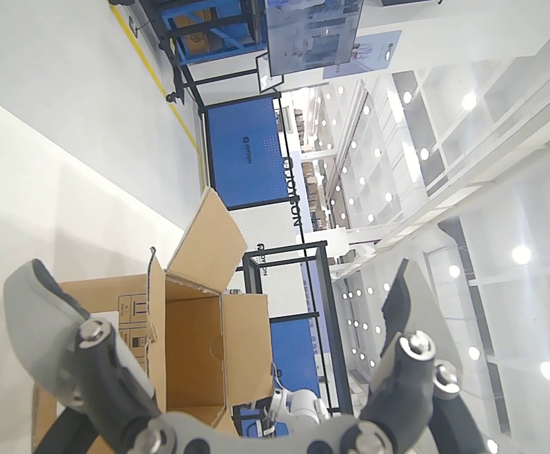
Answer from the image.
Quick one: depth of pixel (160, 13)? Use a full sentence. In camera coordinates, pixel (160, 13) has a depth of 2.35 m.
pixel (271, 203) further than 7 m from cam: No.
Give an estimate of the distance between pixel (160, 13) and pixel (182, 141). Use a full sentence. The straight-line distance between pixel (160, 13) and pixel (182, 141) is 1.07 m.
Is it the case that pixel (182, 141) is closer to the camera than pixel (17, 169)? No.
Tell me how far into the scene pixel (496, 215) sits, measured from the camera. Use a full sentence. Pixel (496, 215) sits 4.74 m from the camera.
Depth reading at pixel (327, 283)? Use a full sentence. As far as I can tell, pixel (327, 283) is 1.22 m from the camera.
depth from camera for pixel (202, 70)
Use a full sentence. Pixel (202, 70) lies at roughly 3.44 m from the camera.
